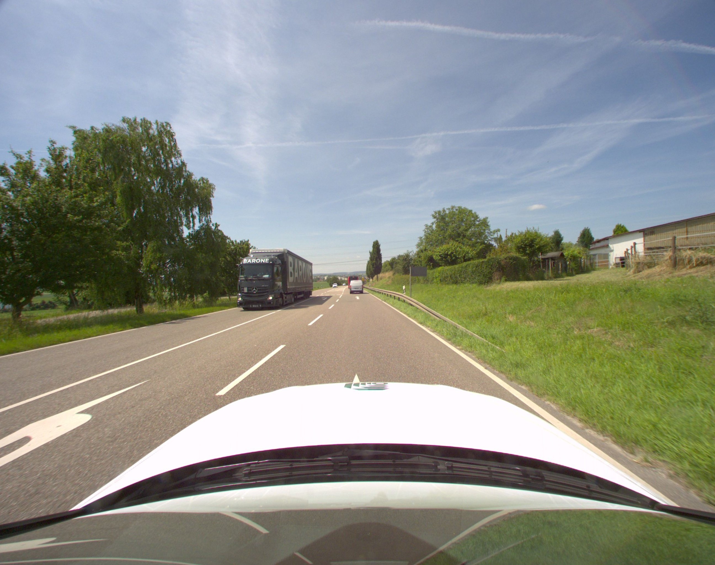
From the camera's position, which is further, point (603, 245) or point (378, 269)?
point (378, 269)

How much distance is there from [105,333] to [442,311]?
1248 cm

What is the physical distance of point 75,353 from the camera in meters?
6.42

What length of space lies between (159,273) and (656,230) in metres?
61.8

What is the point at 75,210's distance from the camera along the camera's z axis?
11.0 m

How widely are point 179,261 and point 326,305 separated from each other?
38.3 feet

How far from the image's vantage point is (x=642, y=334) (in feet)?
14.8

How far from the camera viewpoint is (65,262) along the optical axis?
36.8 ft

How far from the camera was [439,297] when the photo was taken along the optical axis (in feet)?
53.9

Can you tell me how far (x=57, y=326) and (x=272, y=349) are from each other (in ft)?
32.2

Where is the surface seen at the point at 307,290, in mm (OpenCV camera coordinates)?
(-5796, 1014, 28421)

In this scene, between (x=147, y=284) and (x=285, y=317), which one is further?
(x=147, y=284)

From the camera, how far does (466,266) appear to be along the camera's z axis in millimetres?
17582

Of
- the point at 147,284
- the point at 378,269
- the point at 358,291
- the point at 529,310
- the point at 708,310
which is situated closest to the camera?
the point at 708,310

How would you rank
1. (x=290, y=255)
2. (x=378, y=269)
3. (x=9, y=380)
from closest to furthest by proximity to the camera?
1. (x=9, y=380)
2. (x=290, y=255)
3. (x=378, y=269)

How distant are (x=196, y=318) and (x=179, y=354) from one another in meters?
8.23

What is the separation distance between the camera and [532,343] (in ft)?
16.4

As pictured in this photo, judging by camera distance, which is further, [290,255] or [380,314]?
[290,255]

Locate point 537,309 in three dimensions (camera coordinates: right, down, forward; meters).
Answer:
(5.04, 0.82, 7.71)

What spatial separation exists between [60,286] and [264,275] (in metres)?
8.82

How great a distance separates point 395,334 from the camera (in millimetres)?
7751

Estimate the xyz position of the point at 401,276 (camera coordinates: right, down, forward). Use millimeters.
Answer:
(6298, -667, 43414)

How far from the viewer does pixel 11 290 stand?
32.4 feet
